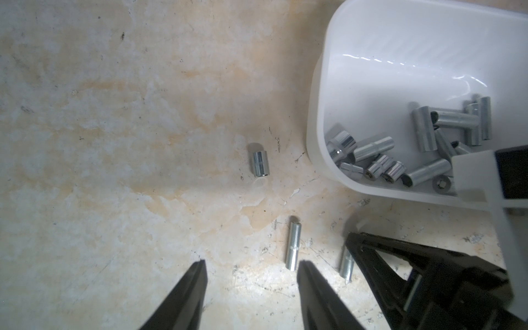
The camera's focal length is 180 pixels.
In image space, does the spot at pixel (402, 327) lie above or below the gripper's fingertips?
Below.
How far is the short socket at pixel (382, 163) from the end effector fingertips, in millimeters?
Roughly 186 mm.
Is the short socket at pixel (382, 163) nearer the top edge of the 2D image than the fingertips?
Yes.
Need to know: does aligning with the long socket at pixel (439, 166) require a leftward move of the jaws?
no
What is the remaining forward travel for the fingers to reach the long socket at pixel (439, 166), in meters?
Approximately 0.121 m.
